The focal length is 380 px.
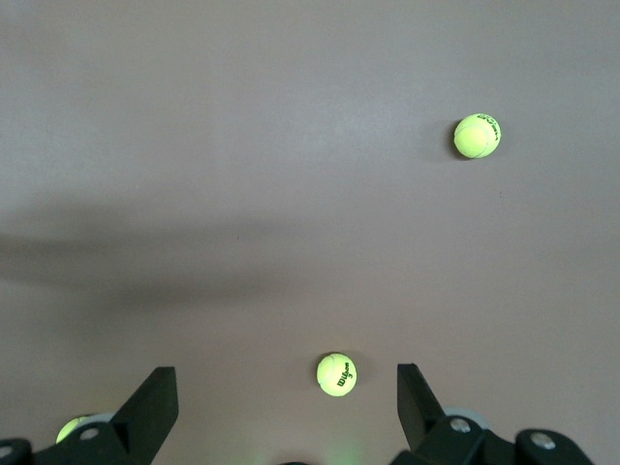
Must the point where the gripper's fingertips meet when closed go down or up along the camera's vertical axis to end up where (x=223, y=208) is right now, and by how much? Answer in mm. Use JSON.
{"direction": "up", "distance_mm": 101}

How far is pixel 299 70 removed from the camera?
58.1cm

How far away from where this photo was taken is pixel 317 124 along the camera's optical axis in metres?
0.60

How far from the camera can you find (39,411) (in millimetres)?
670

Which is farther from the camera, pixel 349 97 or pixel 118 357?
pixel 118 357

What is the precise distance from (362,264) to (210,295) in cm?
26.7

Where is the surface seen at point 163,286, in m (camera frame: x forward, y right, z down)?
(0.638, -0.254, 0.089)

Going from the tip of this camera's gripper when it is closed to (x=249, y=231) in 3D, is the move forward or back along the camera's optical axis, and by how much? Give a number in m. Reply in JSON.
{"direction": "forward", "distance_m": 0.463}

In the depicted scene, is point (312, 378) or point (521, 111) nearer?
point (521, 111)

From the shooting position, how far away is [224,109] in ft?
1.93

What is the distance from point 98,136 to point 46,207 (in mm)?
147

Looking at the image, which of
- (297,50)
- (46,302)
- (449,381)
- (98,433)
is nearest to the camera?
(98,433)

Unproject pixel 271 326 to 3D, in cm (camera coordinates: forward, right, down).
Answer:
(66.1, -7.1, 16.4)

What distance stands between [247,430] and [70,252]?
0.45m

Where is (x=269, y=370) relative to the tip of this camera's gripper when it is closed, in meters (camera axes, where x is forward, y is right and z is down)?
(0.513, -0.066, 0.187)

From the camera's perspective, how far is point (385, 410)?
0.70 metres

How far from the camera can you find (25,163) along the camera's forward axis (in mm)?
589

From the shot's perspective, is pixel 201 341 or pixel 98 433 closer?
pixel 98 433

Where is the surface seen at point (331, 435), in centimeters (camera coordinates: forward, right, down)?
(70.8, 3.7, 38.3)

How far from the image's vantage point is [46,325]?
64.2 centimetres

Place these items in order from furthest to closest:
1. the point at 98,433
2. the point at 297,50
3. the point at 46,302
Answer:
the point at 46,302
the point at 297,50
the point at 98,433

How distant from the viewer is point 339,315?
66.2 cm

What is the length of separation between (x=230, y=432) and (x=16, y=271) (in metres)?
0.47

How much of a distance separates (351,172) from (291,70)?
7.31 inches

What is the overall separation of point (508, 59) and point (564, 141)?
6.60 inches

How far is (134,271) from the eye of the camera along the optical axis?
631mm

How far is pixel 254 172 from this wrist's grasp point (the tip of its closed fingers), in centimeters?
48.0
